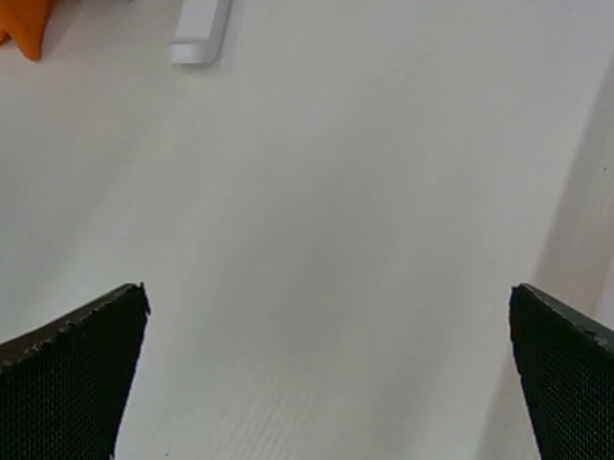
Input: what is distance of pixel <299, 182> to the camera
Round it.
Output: Approximately 0.43 m
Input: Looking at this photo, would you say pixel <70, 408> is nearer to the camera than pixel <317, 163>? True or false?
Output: True
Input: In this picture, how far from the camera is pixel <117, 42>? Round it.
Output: Approximately 0.49 m
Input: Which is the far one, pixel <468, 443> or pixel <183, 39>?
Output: Pixel <183, 39>
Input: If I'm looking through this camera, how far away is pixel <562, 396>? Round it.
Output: Approximately 0.11 m
